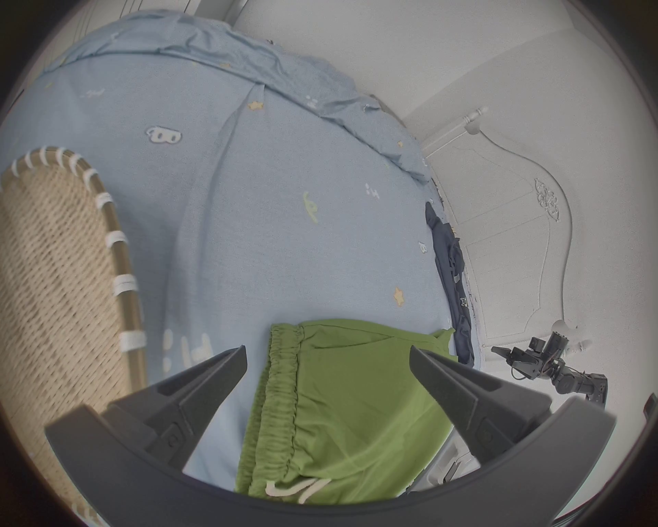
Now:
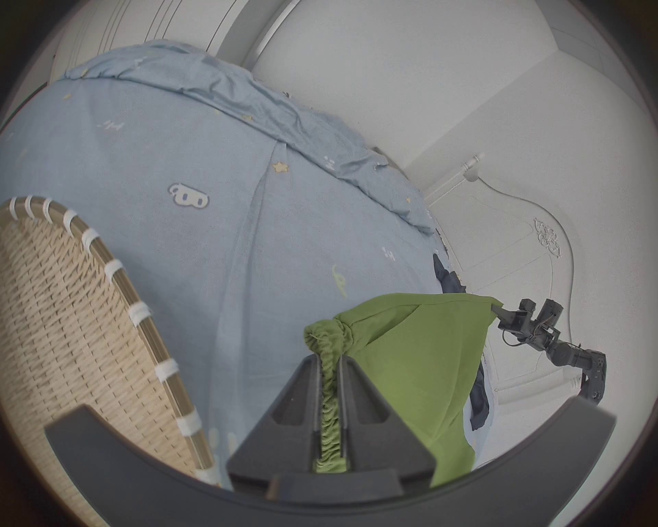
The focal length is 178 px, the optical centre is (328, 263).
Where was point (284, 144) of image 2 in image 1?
[262, 85]
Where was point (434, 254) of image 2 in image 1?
[427, 202]
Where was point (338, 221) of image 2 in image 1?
[314, 154]
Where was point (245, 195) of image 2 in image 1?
[216, 129]
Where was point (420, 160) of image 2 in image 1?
[421, 111]
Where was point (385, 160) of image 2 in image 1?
[376, 104]
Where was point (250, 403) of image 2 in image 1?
[206, 309]
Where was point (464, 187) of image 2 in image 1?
[465, 139]
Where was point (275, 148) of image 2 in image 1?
[252, 89]
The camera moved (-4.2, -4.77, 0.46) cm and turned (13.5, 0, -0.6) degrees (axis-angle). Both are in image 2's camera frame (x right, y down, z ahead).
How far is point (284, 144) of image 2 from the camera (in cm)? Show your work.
In image 1: (262, 85)
Lens distortion: too large to triangulate
Depth ≈ 36.2 cm
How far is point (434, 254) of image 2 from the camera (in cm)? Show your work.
In image 1: (427, 202)
Lens distortion: too large to triangulate
Depth ≈ 70.7 cm
